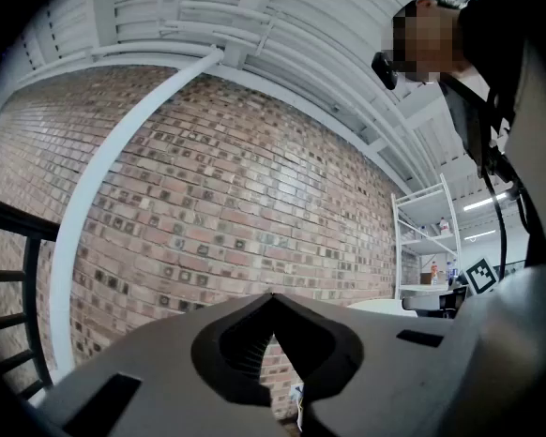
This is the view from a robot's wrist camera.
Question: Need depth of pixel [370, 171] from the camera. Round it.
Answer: ~51 inches.

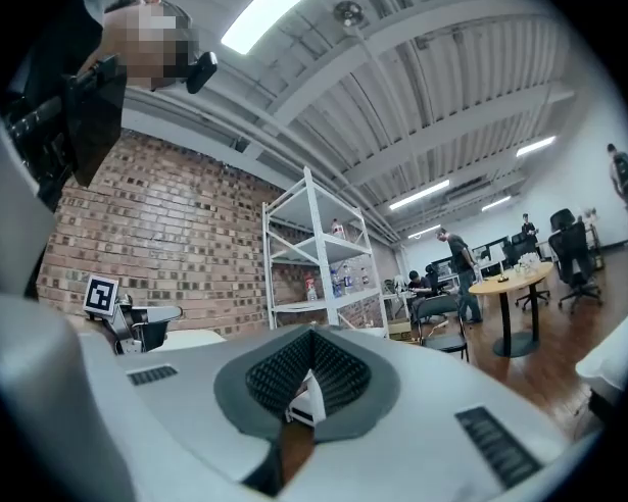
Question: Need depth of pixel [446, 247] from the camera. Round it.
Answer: ~176 inches.

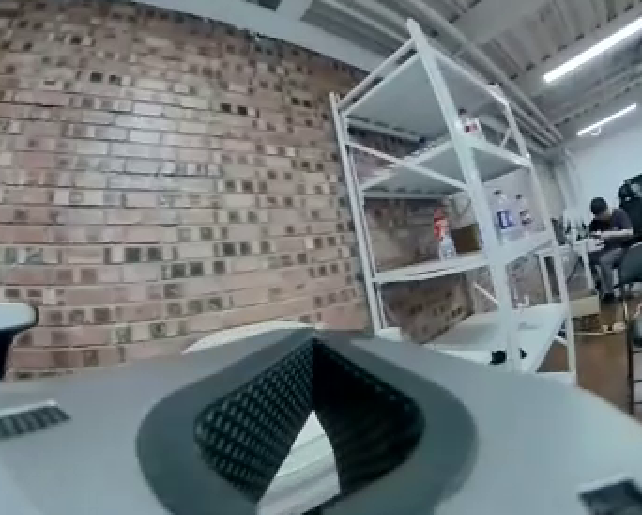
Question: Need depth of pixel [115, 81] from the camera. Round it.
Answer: ~31 inches.

